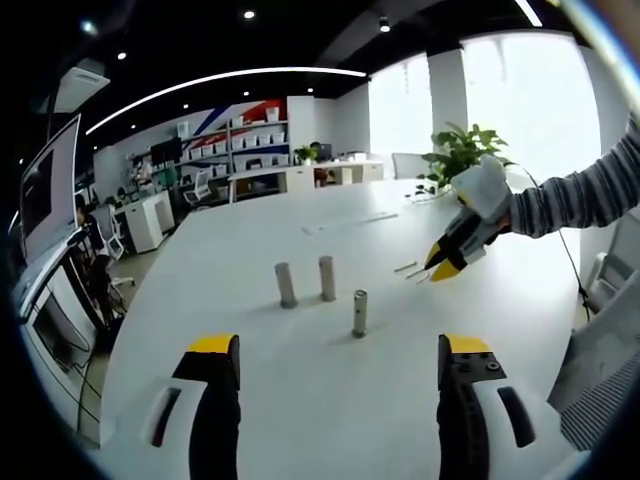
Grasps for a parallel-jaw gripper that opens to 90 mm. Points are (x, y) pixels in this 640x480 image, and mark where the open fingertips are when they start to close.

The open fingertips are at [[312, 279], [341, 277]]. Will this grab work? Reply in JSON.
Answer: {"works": true}

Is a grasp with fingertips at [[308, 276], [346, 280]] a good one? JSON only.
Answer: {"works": true}

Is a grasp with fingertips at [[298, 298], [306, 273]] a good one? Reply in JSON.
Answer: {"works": false, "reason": "slips"}

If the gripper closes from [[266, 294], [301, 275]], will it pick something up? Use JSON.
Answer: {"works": true}

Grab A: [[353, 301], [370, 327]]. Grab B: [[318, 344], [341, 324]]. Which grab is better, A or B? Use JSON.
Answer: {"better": "A", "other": "misses"}

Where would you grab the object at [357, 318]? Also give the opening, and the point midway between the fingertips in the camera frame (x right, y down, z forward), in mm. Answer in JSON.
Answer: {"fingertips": [[349, 322], [369, 305]], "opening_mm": 36, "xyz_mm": [30, 77, 226]}

